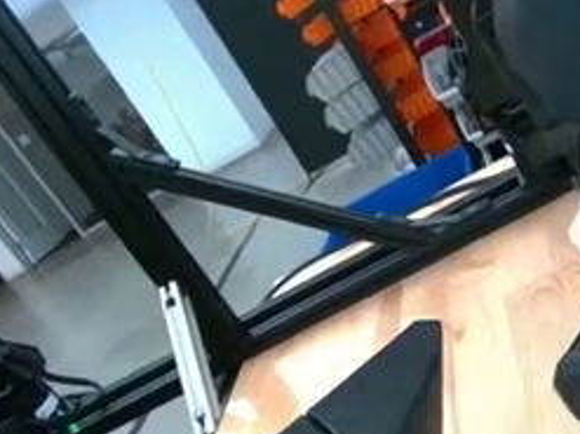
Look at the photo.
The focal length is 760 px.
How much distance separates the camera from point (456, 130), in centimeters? 253.9 cm
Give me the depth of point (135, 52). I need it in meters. 5.189 m
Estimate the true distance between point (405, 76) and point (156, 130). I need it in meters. 3.006 m
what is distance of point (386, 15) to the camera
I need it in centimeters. 247.5 cm
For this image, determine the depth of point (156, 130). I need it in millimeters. 5291 mm
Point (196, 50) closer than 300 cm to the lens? No
